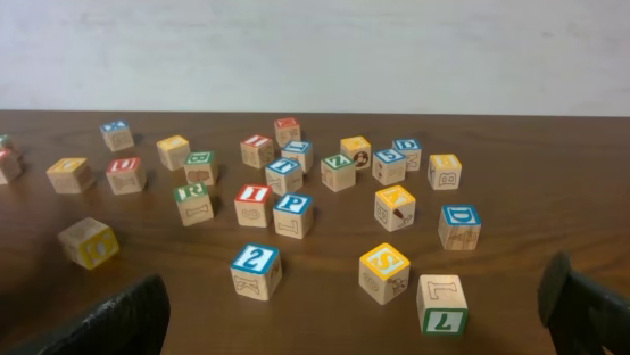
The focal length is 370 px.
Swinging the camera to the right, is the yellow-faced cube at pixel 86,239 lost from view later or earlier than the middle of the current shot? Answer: earlier
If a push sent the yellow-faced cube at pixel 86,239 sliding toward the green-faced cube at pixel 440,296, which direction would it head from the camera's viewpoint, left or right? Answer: right
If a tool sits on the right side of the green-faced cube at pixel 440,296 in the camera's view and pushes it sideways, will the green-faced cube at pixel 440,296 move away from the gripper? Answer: no
